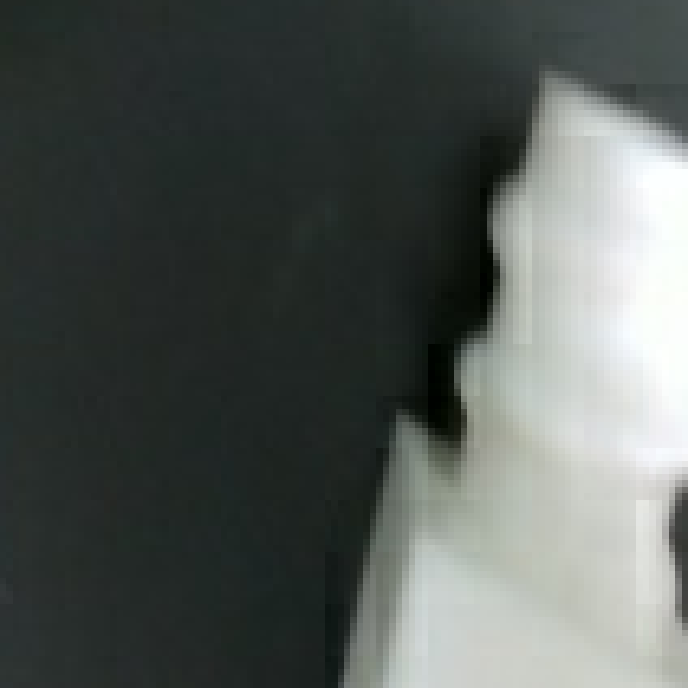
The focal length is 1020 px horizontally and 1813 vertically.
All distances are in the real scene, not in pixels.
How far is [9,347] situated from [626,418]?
2.77 inches

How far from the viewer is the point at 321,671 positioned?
0.124m

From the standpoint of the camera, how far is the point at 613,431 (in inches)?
3.67

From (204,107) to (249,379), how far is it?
19 millimetres

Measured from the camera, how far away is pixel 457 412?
121mm

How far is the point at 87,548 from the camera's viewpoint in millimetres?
122

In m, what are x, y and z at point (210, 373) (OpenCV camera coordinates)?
(-0.016, 0.002, 0.120)

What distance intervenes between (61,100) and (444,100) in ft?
0.145

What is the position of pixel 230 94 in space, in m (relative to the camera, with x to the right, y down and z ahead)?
(-0.013, -0.016, 0.118)

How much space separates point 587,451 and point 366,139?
0.036m

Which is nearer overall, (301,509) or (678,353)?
(678,353)

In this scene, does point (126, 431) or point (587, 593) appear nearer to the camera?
point (587, 593)

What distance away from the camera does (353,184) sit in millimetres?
118

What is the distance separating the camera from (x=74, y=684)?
0.406 feet

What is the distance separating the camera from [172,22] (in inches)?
4.60

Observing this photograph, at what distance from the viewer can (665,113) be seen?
4.63 inches

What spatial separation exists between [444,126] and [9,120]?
5.0 cm

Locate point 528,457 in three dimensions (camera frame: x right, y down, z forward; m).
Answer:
(0.017, 0.006, 0.096)

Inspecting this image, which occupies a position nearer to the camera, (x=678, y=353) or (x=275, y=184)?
(x=678, y=353)

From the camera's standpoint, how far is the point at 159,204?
119 mm
